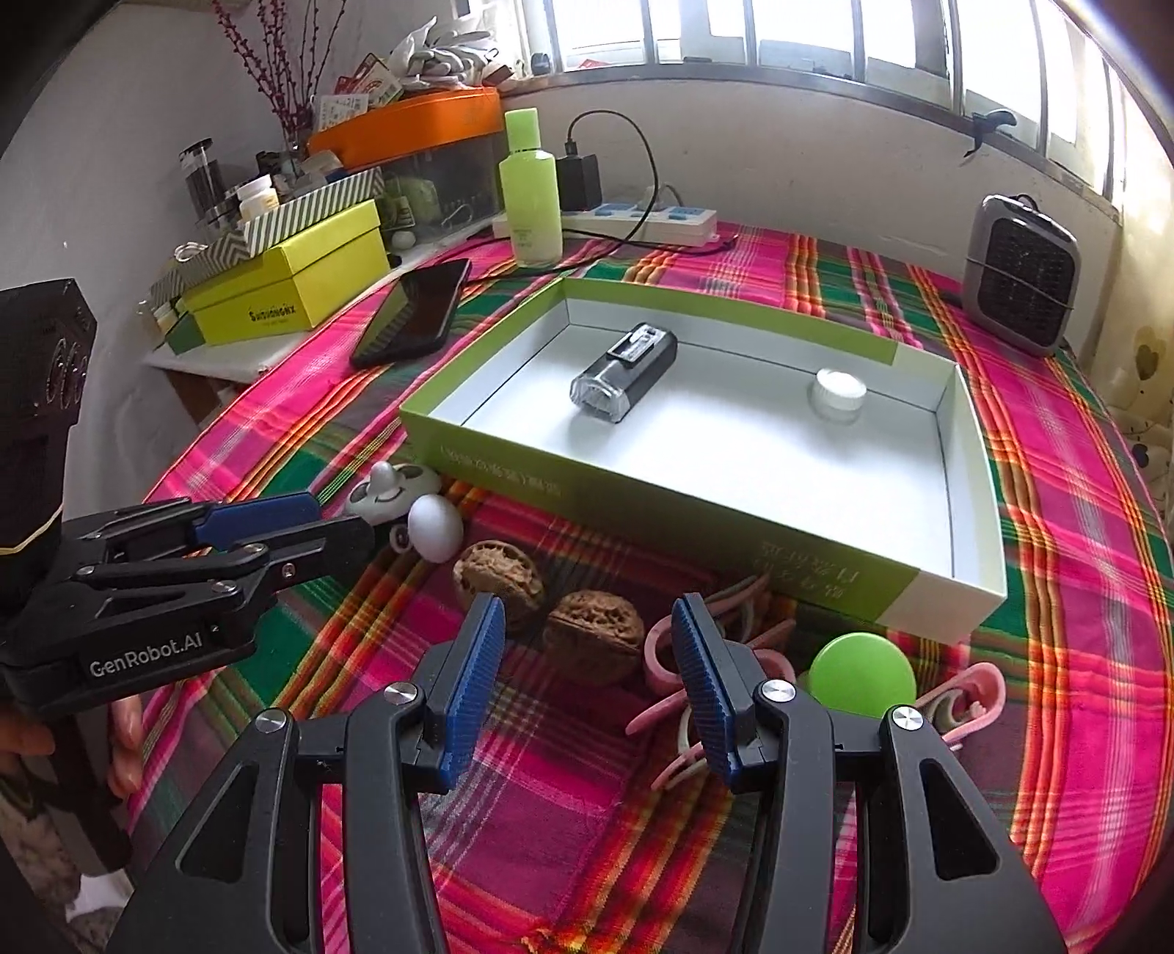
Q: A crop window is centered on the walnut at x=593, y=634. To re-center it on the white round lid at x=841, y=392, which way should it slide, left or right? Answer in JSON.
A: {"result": "right"}
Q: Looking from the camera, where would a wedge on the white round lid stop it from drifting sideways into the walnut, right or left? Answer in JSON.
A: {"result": "left"}
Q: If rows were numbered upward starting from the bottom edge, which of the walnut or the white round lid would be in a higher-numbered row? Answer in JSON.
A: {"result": "the white round lid"}
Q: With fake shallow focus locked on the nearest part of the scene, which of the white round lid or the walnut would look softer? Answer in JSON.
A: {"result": "the white round lid"}
